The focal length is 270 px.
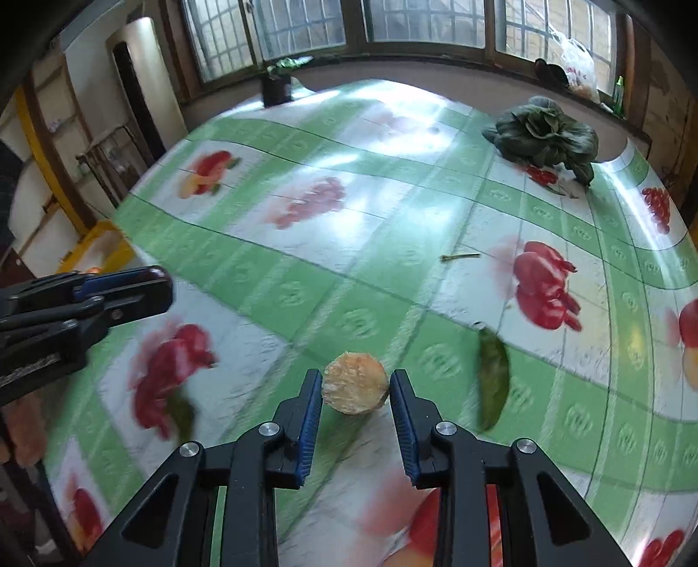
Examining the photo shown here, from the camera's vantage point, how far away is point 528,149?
247 mm

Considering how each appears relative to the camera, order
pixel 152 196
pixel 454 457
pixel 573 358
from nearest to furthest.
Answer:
pixel 454 457 < pixel 573 358 < pixel 152 196

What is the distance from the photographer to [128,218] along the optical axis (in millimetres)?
291

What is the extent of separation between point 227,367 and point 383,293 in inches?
4.37

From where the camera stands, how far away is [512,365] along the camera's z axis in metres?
0.134

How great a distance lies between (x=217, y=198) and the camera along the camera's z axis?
28.1 cm

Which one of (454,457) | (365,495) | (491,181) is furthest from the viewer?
(491,181)

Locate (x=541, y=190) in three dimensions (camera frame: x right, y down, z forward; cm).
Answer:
(22.2, -14.0, 23.3)

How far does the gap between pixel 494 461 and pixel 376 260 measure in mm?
152

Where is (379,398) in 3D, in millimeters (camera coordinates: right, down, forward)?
(13, 38, 112)

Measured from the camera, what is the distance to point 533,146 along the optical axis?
0.239 metres

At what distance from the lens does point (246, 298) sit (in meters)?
0.184

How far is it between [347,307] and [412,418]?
0.097 meters

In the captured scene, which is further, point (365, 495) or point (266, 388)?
point (266, 388)

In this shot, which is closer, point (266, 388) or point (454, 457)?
point (454, 457)

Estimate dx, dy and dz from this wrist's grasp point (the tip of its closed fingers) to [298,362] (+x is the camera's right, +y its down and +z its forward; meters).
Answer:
(-0.032, -0.006, 0.023)

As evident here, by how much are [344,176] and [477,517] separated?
0.296 meters

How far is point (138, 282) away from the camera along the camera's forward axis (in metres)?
0.124

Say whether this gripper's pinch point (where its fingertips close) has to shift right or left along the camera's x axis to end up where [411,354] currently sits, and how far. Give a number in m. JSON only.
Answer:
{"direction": "right", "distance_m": 0.033}

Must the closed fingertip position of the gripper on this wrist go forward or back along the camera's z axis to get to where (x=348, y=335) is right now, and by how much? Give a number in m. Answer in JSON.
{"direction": "forward", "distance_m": 0.030}

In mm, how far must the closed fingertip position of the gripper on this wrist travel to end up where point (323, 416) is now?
25

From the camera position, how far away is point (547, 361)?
13.1 cm

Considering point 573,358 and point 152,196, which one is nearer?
point 573,358

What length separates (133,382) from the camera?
0.153 meters

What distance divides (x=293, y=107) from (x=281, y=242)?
284 mm

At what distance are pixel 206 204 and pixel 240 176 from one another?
5.6cm

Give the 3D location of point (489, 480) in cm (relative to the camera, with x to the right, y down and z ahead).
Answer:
(4.3, 5.3, 6.3)
